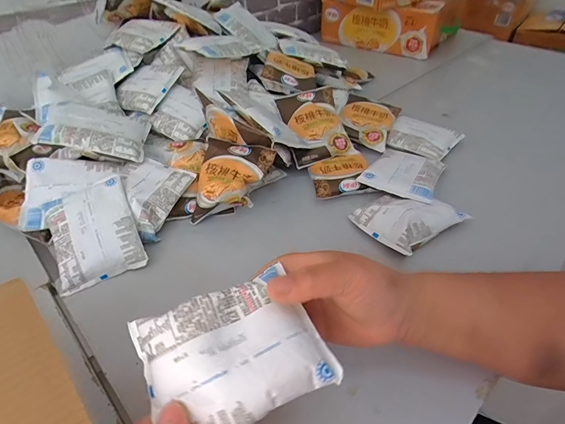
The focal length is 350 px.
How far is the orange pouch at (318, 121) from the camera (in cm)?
55.0
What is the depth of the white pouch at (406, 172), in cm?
50.0
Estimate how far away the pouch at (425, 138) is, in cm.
58.5
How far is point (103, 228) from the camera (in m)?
0.405
